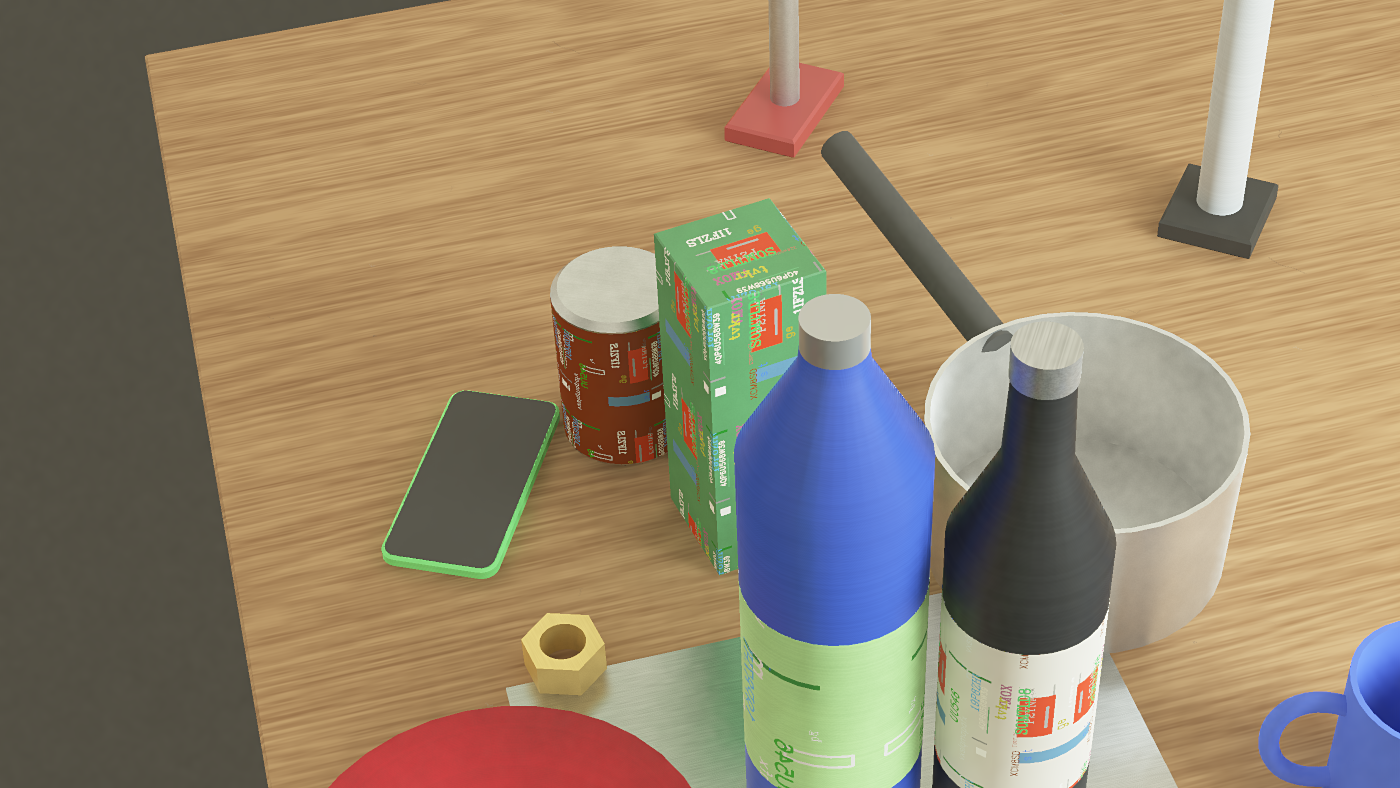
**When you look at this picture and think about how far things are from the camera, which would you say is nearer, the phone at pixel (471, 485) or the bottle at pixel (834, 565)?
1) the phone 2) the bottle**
2)

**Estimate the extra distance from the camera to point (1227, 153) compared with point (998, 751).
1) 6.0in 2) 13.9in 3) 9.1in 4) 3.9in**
2)

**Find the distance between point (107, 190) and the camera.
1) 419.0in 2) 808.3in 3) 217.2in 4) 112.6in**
4)

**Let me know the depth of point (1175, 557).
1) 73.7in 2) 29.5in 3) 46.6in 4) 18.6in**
3)

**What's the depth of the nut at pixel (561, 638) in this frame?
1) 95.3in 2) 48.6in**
2)

